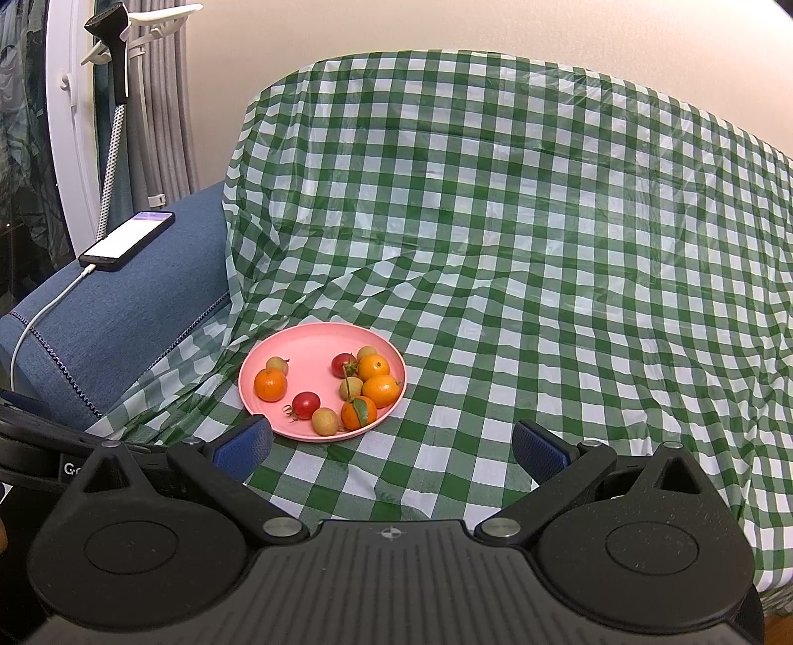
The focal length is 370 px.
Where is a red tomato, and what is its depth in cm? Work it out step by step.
Pixel: (304, 406)
Edges: (292, 417), (316, 393)
Size in the image = sqrt((316 - 292)^2 + (417 - 393)^2) = 34 px
Physical size ≈ 3.7 cm
Depth = focal length * physical size / size in the image = 370 * 3.7 / 34 = 40.3 cm
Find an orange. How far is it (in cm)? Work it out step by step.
Pixel: (271, 381)
Edges: (270, 367), (270, 402)
Size in the image = 402 - 367 = 35 px
Physical size ≈ 3.9 cm
Depth = focal length * physical size / size in the image = 370 * 3.9 / 35 = 41.2 cm
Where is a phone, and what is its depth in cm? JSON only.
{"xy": [119, 247], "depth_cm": 37.8}
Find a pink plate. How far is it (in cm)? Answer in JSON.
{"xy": [310, 346], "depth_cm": 49.3}
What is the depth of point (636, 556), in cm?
4.2
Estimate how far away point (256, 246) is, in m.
0.599
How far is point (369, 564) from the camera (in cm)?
4.8
